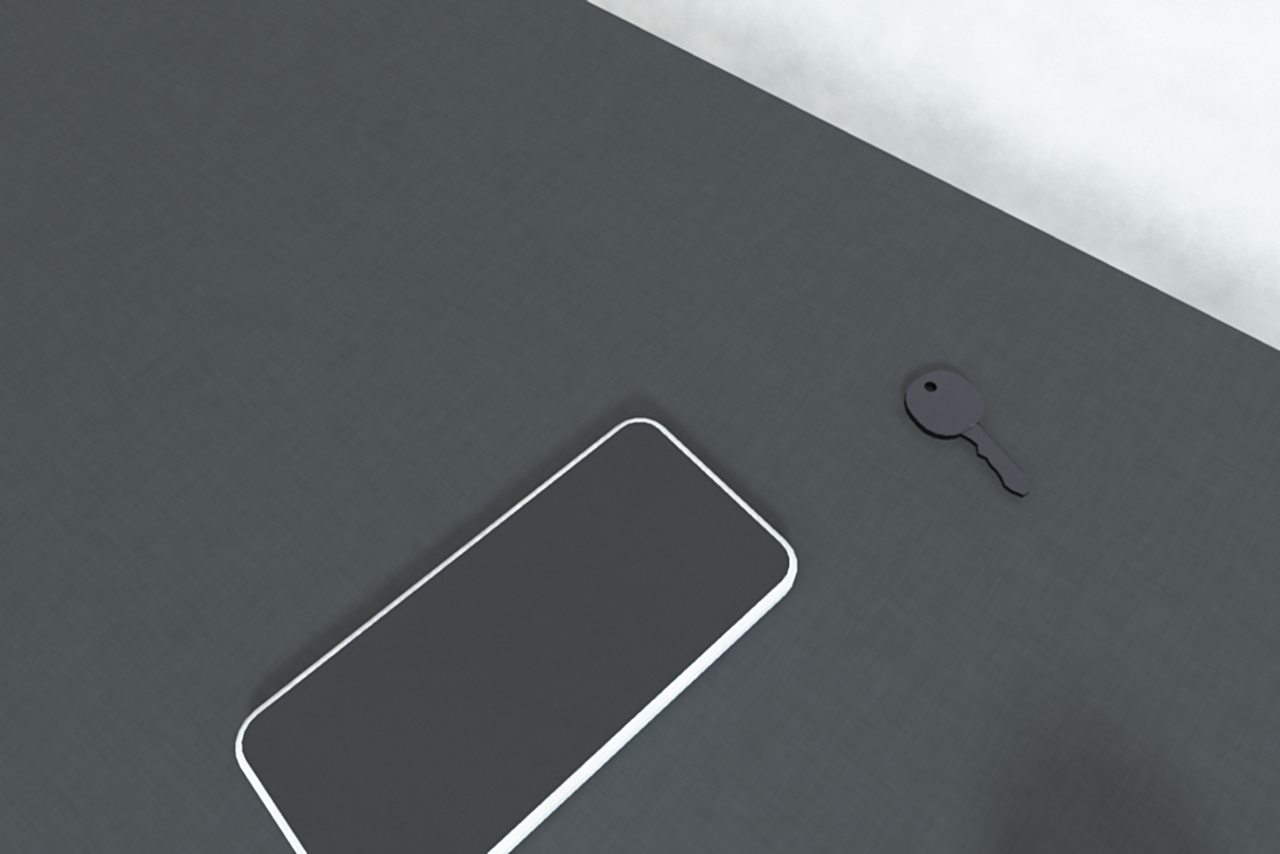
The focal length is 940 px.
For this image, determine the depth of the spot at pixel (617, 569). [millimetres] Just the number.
264
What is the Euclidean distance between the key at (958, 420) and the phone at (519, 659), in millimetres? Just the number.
151
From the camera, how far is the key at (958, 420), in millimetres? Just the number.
291
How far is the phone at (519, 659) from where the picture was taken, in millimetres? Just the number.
252
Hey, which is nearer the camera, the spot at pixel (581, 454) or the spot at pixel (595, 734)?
spot at pixel (595, 734)
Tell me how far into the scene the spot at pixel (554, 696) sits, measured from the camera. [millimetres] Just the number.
247
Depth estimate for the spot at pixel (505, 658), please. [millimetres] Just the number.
252
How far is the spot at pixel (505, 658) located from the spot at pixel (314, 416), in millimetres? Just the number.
107
